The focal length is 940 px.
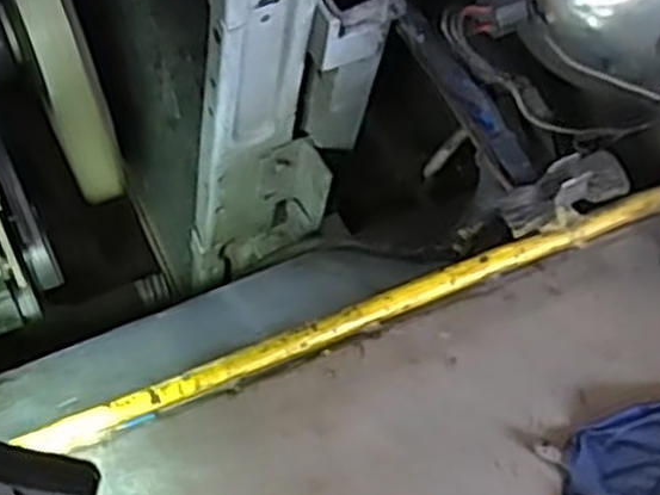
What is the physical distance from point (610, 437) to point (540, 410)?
4.0 cm

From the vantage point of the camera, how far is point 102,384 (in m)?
0.639

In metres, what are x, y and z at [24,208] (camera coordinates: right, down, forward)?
(-0.276, -0.036, 0.825)

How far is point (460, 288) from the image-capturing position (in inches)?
24.23

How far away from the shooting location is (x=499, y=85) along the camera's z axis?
2.323 feet

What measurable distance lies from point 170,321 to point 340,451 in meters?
0.249

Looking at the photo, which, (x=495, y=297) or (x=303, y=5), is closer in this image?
(x=495, y=297)

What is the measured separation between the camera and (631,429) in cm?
57.5

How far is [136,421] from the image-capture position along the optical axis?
548 millimetres

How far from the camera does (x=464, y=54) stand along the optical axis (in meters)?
0.689

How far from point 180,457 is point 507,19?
1.184 ft

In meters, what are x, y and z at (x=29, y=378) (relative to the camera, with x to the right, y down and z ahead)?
(-0.229, 0.101, 0.697)

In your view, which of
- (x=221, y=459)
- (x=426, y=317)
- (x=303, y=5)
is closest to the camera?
(x=221, y=459)

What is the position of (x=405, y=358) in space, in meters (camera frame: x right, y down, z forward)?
(0.044, 0.068, 0.589)

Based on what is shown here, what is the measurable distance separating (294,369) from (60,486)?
23.0cm

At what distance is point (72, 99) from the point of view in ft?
3.026

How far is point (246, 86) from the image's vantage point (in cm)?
74.5

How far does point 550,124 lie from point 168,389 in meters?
0.336

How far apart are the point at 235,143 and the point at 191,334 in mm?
187

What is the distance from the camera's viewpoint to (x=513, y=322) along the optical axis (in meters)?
0.607

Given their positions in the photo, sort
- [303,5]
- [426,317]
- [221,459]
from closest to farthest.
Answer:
[221,459], [426,317], [303,5]
